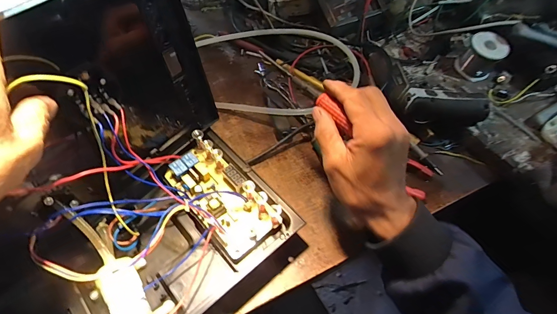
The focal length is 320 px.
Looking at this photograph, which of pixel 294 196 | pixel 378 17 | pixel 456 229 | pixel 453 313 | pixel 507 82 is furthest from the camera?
pixel 378 17

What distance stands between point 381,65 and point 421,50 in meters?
0.151

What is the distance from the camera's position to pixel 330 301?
43.86 inches

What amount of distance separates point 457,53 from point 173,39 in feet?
1.549

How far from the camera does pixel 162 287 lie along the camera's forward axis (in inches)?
13.12

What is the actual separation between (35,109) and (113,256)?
165mm

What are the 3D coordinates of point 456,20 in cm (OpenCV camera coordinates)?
(32.5, -24.8, 58.0)

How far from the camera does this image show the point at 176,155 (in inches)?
15.26

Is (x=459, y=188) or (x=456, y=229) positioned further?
(x=459, y=188)

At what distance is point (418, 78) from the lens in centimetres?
50.3

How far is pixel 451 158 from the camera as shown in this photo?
457mm

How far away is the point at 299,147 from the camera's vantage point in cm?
44.6

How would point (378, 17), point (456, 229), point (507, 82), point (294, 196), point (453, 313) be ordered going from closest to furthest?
point (453, 313), point (456, 229), point (294, 196), point (507, 82), point (378, 17)

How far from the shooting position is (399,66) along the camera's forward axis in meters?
0.455

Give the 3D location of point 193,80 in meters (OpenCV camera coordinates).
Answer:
(-0.098, -0.088, 0.366)

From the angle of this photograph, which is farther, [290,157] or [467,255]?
[290,157]

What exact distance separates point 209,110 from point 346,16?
317 mm

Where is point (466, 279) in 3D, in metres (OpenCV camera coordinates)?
(0.163, 0.106, 0.278)

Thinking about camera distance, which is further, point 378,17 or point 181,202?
point 378,17

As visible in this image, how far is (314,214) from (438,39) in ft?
1.258

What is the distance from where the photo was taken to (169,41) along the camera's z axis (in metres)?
0.332

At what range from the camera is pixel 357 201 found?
29.2cm

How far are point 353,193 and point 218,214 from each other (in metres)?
0.151
